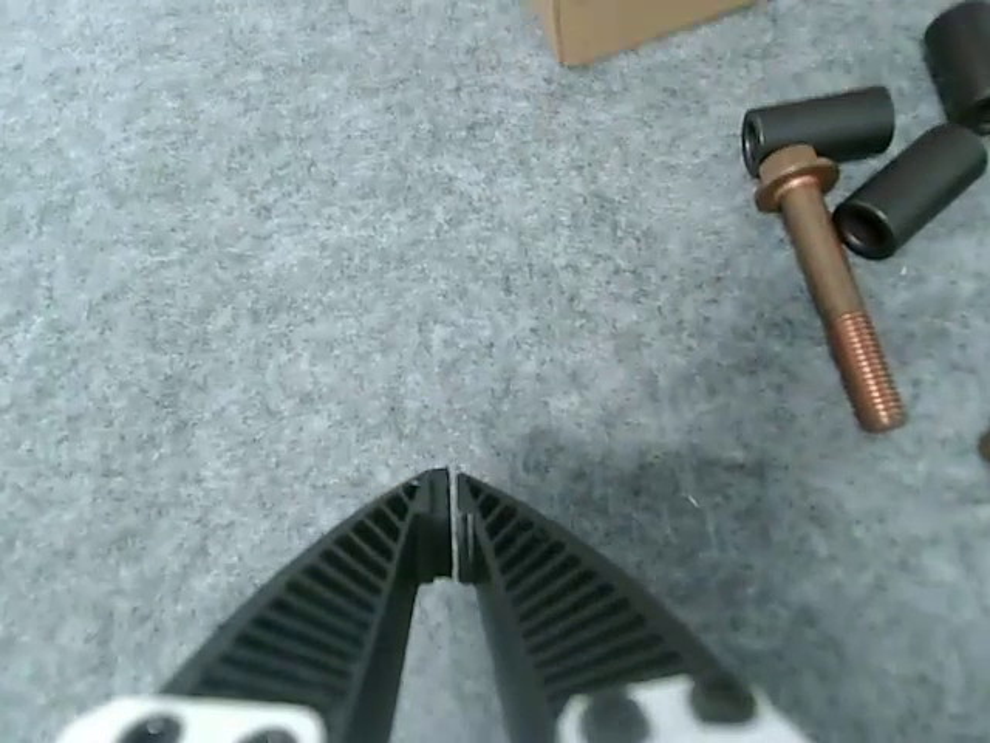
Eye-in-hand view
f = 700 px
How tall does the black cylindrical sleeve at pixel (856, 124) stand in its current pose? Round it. ~2 centimetres
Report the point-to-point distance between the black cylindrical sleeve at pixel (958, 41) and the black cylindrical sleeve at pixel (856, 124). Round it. ~4 centimetres
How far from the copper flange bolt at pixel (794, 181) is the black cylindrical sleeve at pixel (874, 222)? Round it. ~2 centimetres
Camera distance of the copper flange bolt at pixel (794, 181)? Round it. ~18 centimetres
